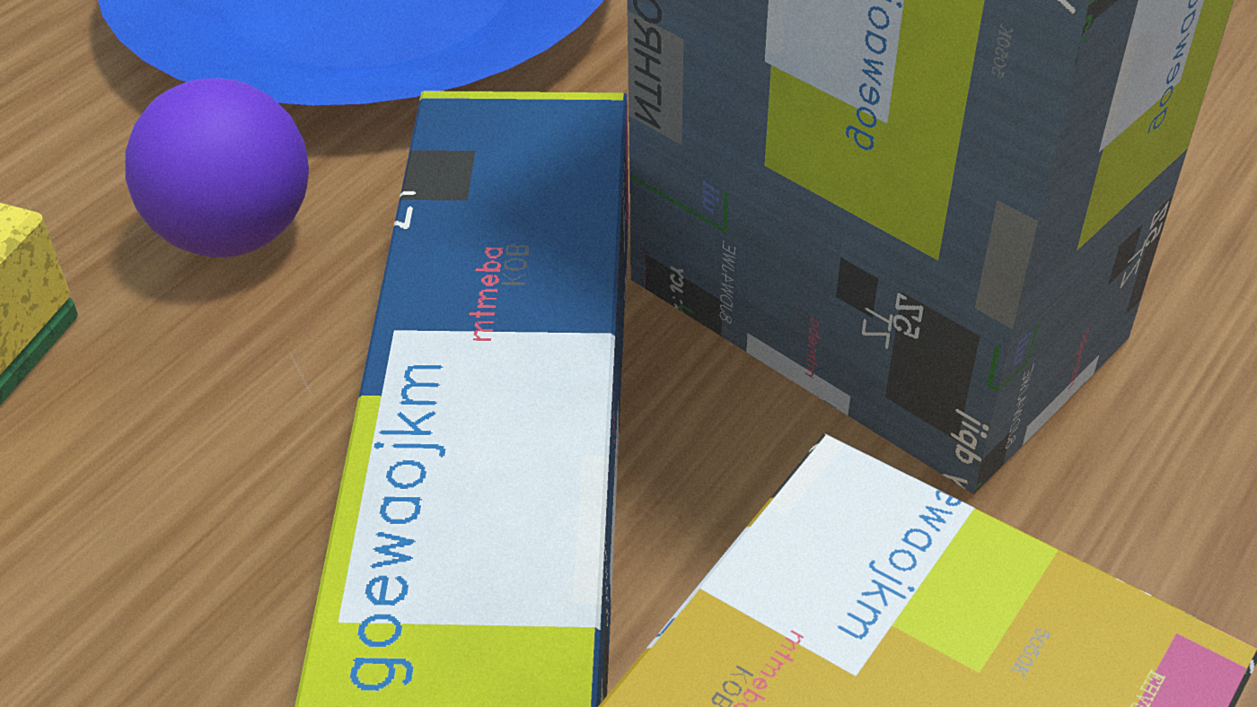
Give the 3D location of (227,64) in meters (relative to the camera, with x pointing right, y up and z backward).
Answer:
(-0.112, 0.081, -0.433)

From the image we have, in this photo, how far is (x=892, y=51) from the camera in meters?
0.284

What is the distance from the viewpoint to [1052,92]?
0.864 ft

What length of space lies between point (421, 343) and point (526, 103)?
82 mm

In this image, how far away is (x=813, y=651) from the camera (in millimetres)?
217

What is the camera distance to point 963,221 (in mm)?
294

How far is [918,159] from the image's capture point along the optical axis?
29.4cm

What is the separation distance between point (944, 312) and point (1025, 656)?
0.356 feet

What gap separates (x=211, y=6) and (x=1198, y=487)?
0.309 m

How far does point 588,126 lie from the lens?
365 millimetres

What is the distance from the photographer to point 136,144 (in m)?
0.370

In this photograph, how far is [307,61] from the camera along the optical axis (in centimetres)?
44.7

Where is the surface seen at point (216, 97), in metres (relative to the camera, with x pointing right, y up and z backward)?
(-0.098, 0.061, -0.369)

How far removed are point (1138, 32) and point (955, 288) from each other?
6.0cm

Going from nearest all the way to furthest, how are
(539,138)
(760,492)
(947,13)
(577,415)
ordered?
1. (947,13)
2. (577,415)
3. (760,492)
4. (539,138)

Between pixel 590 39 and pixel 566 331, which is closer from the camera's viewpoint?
pixel 566 331

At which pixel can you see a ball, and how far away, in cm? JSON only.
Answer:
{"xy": [216, 167], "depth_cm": 36.3}

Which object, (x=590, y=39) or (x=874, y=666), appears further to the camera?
(x=590, y=39)
